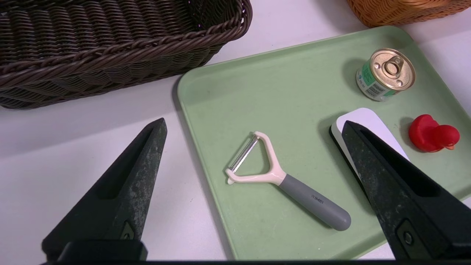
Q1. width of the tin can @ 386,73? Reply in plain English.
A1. For the tin can @ 386,73, the width is 7.4 cm.

